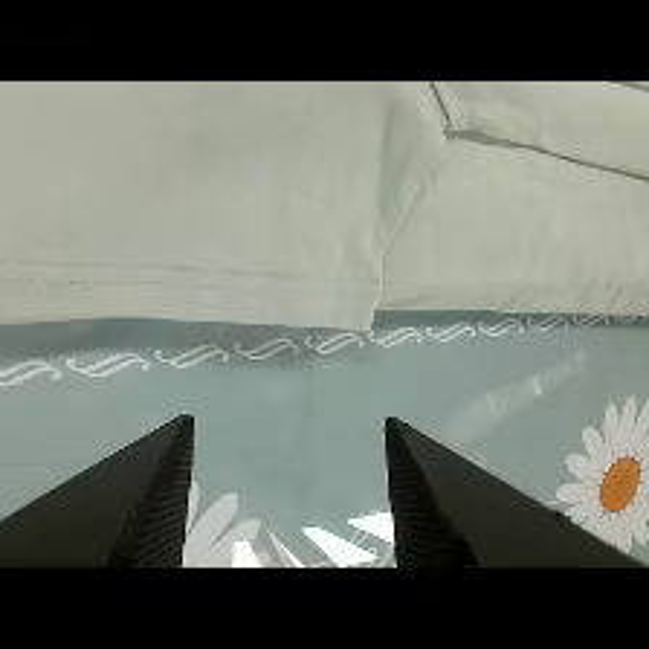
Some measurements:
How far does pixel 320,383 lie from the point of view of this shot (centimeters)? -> Depth: 32 cm.
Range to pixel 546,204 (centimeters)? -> About 37 cm from the camera.
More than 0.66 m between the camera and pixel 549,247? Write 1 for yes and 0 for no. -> 0
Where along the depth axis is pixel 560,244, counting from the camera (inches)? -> 15 in from the camera.
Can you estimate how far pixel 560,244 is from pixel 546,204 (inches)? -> Roughly 1 in.
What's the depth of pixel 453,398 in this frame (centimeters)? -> 37 cm, roughly.
